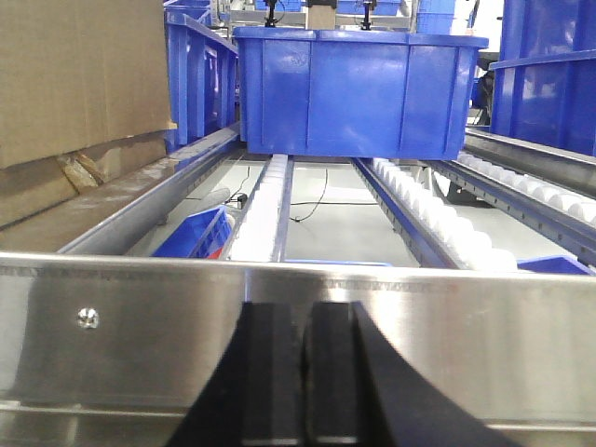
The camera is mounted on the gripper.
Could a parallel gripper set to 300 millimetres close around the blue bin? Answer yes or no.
yes
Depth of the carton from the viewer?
about 336 millimetres
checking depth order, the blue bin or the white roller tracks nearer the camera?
the white roller tracks
